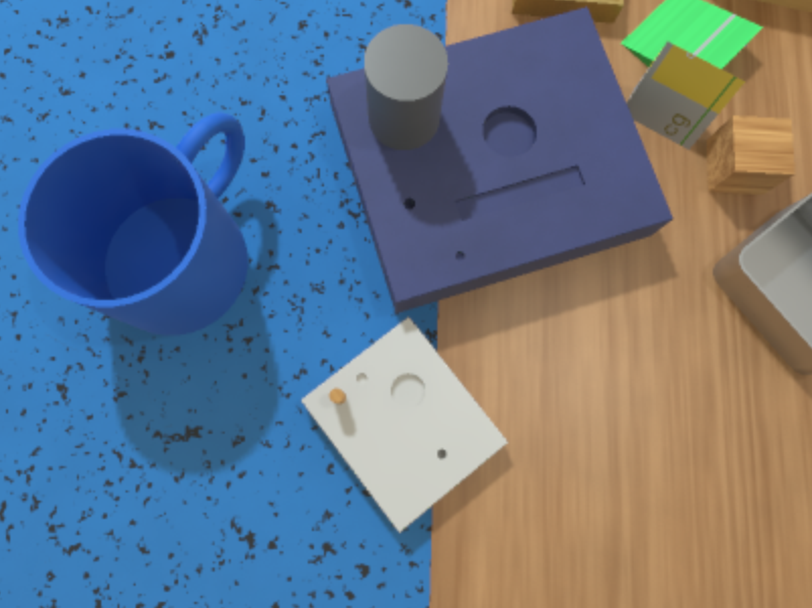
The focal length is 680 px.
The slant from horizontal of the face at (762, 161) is 1°.
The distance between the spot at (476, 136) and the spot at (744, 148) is 15.0 centimetres.
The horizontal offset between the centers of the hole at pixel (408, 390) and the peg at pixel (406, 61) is 15.1 centimetres.
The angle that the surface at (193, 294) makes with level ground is 90°.
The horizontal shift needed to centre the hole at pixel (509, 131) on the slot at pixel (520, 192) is 3.6 centimetres.
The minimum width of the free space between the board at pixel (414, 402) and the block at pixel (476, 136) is 0.6 centimetres.
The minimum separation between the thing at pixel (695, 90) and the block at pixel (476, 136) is 1.1 centimetres.
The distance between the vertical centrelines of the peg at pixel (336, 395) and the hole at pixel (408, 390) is 3.7 centimetres.
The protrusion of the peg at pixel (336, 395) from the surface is 2.0 centimetres.
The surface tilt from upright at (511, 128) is 90°.
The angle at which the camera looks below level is 79°.
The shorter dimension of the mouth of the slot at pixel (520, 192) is 1.2 centimetres.
